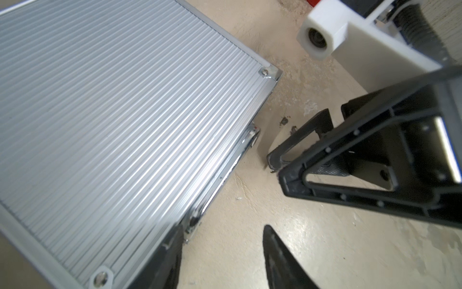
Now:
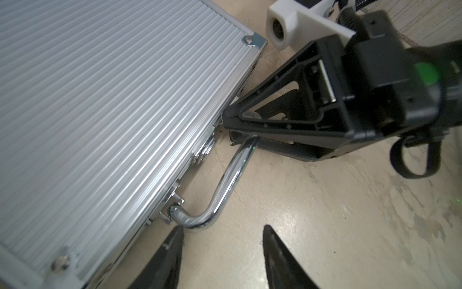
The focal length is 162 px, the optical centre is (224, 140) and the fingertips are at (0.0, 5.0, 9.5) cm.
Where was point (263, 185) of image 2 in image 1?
[273, 192]
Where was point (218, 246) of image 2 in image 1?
[232, 247]
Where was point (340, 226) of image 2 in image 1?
[350, 233]
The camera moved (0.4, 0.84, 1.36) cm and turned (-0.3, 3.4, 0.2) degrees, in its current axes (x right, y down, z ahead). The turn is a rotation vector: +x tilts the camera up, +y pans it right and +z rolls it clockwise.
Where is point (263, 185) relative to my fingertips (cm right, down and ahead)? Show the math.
Same point in image 1: (273, 192)
Lens distortion: small
Without the rotation = (273, 192) rotated by (0.3, -3.4, -0.2) degrees = (263, 190)
Shift in y = 190 - 185 = 5 px, too small to triangulate
Depth ≈ 16.3 cm
Right of the camera ≈ 3.9 cm
Down from the camera ≈ 4.2 cm
From the fingertips = (right, down, depth) - fingertips = (3.9, 4.2, 16.3) - (0.0, 5.0, 9.5) = (3.9, -0.8, 6.8) cm
Is that point where the fingertips would close? no
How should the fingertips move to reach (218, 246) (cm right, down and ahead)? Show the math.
Same point in image 1: (232, 247)
Lens distortion: small
Without the rotation = (232, 247) rotated by (0.3, -3.4, -0.2) degrees = (223, 246)
Shift in x = 223 - 218 = 5 px, too small to triangulate
Depth ≈ 13.7 cm
Right of the camera ≈ -0.6 cm
Down from the camera ≈ 8.4 cm
From the fingertips = (right, down, depth) - fingertips = (-0.6, 8.4, 13.7) - (0.0, 5.0, 9.5) = (-0.6, 3.4, 4.2) cm
Is that point where the fingertips would close? no
